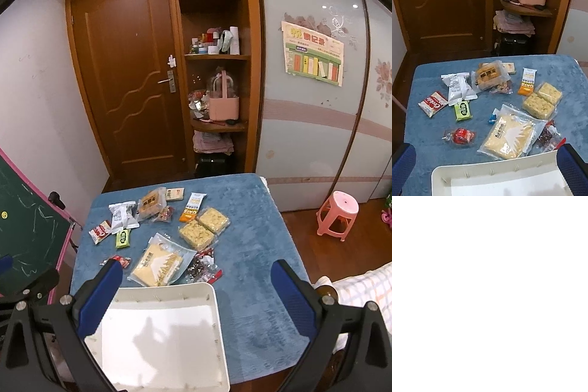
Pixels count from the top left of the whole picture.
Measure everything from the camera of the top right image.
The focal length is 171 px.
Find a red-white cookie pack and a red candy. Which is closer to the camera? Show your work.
Red-white cookie pack: at (433, 103), depth ~ 50.4 cm
Red candy: at (461, 135), depth ~ 42.3 cm
Compare the depths: 42.3 < 50.4
Answer: red candy
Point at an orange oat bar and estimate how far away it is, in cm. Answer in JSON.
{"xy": [527, 81], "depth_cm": 56.0}
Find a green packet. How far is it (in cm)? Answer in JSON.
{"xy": [462, 110], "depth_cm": 49.0}
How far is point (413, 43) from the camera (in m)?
1.66
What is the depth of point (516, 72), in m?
0.61
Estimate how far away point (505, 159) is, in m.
0.40
